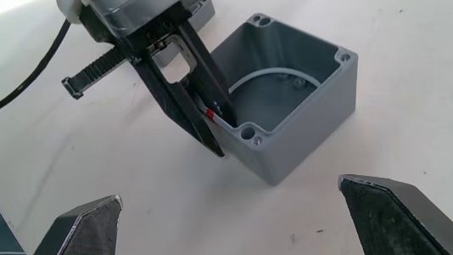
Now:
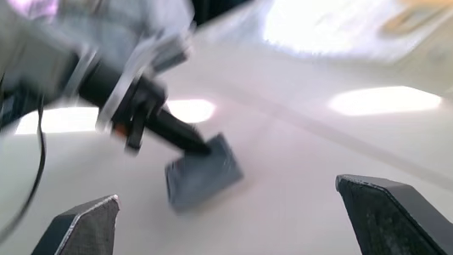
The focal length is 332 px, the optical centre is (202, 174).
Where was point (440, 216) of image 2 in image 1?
on the gripper
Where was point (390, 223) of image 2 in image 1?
on the gripper
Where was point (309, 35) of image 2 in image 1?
out of view
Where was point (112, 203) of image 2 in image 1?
on the gripper
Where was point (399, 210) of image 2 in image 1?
on the gripper
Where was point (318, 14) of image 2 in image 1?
out of view
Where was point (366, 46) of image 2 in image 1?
out of view
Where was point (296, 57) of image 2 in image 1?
out of view
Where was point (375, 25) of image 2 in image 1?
out of view
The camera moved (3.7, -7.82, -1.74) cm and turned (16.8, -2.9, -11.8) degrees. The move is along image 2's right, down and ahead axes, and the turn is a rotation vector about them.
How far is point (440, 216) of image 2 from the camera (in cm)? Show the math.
Match in image 1: it moves with the camera, so can't triangulate
Depth ≈ 6.8 cm
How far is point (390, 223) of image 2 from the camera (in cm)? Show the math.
Match in image 1: it moves with the camera, so can't triangulate
Depth ≈ 7.5 cm
